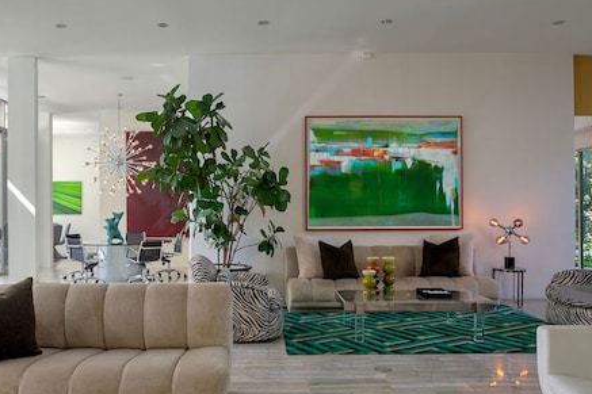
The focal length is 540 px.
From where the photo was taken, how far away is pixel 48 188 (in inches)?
430

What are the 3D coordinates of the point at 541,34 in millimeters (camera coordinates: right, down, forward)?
(2863, -1901, 6544)

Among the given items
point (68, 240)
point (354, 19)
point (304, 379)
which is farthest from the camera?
point (68, 240)

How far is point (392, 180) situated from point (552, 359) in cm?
451

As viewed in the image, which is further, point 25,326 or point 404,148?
point 404,148

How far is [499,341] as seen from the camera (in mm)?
4914

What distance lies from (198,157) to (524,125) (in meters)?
4.30

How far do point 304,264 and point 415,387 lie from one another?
3.04 meters

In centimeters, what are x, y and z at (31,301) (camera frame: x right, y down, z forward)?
(-150, 59, 298)

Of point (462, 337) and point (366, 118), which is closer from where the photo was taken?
point (462, 337)

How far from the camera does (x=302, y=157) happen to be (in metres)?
7.16

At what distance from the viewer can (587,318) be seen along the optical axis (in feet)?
16.3

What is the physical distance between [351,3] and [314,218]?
2765mm

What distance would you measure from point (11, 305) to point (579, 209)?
8859mm

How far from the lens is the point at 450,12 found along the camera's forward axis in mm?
5794

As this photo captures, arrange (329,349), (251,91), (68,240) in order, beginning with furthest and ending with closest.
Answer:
(68,240), (251,91), (329,349)

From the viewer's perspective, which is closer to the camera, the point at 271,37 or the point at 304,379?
the point at 304,379

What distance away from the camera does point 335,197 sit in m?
7.13

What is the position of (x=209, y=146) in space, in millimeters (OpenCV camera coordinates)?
(-1016, -584, 6281)

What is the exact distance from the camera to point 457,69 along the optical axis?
7.31m

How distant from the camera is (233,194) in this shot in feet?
22.2

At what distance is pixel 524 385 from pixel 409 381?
772 millimetres

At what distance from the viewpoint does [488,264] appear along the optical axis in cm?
726
